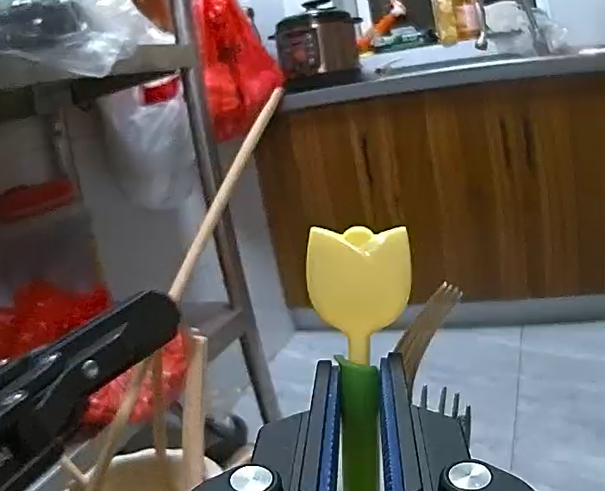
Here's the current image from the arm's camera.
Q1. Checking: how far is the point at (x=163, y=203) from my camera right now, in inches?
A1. It's 44 in away.

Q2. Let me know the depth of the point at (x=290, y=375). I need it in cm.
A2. That's 156 cm.

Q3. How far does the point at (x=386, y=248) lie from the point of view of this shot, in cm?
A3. Approximately 13 cm.

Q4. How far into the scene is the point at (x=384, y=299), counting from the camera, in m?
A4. The camera is 0.13 m from the point at (x=384, y=299).

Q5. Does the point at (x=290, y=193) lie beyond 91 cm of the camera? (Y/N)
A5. Y

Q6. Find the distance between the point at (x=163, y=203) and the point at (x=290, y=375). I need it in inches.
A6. About 27 in.

